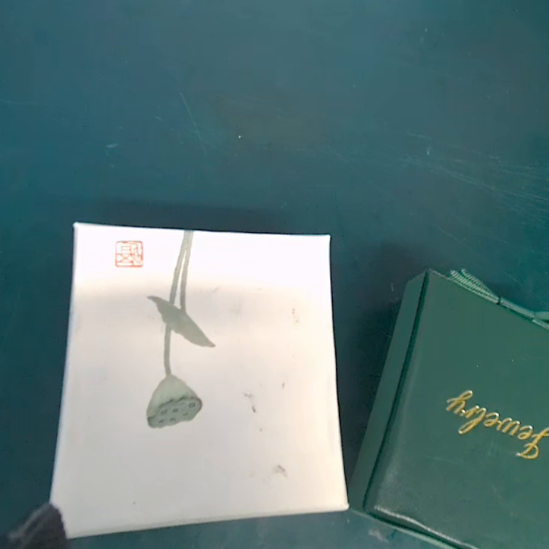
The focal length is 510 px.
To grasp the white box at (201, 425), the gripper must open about 82mm.
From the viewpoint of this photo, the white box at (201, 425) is 153mm away.
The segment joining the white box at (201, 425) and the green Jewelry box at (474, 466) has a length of 93mm.
